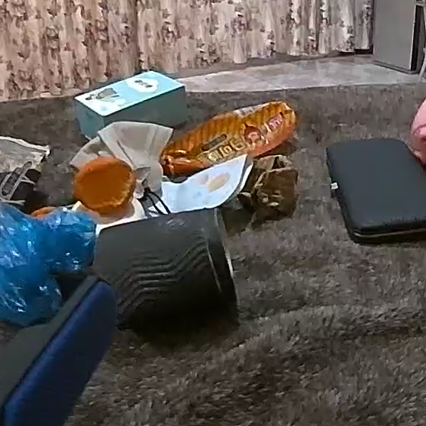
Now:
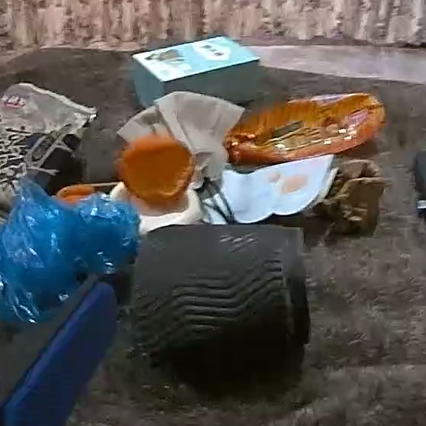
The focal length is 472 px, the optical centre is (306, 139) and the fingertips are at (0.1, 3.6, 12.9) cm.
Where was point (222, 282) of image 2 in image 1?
[162, 256]
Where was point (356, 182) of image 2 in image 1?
[270, 172]
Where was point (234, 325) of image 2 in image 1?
[176, 289]
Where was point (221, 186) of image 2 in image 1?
[161, 195]
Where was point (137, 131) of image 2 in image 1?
[85, 159]
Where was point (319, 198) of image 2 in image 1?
[238, 189]
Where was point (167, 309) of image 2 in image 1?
[122, 281]
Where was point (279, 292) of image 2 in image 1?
[203, 256]
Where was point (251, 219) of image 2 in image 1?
[183, 211]
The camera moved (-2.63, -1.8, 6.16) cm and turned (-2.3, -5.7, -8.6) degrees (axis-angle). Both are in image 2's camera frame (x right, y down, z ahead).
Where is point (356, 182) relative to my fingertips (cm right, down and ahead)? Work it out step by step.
Same point in image 1: (270, 172)
Lens distortion: small
With the camera's turn undone = (270, 172) rotated by (2.3, 5.7, 8.6) degrees = (314, 151)
Shift in x = 314 - 356 = -42 px
Pixels from centre = 314 - 306 = 8 px
Depth = (focal length * move right - pixels from centre * move ahead) / shift = (472 * (-2.63) - 8 * 6.16) / (-42) = (-1241.36 - 49.28) / (-42) = -1290.64 / (-42) = 30.7 cm
Right of the camera = (x - centre x) * depth / focal length = (356 - 306) * 30.7 / 472 = 3.3 cm
Down from the camera = (y - centre y) * depth / focal length = (182 - 139) * 30.7 / 472 = 2.8 cm
From the fingertips = (right, down, depth) - fingertips = (3.3, 2.8, 30.7) - (0.1, 3.6, 12.9) = (3.2, -0.8, 17.8) cm
Would the fingertips close on that exact spot? no
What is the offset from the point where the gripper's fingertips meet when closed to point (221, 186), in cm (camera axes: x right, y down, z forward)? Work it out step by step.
Same point in image 1: (161, 195)
Lens distortion: small
With the camera's turn undone = (161, 195) rotated by (2.3, 5.7, 8.6) degrees = (206, 157)
Shift in y = 157 - 186 = -29 px
Pixels from centre = 157 - 139 = 18 px
Depth = (focal length * move down - pixels from centre * move ahead) / shift = (472 * (-1.8) - 18 * 6.16) / (-29) = (-849.6 - 110.88) / (-29) = -960.48 / (-29) = 33.1 cm
Right of the camera = (x - centre x) * depth / focal length = (221 - 306) * 33.1 / 472 = -6.0 cm
Down from the camera = (y - centre y) * depth / focal length = (186 - 139) * 33.1 / 472 = 3.3 cm
From the fingertips = (right, down, depth) - fingertips = (-6.0, 3.3, 33.1) - (0.1, 3.6, 12.9) = (-6.1, -0.3, 20.2) cm
Would the fingertips close on that exact spot? no
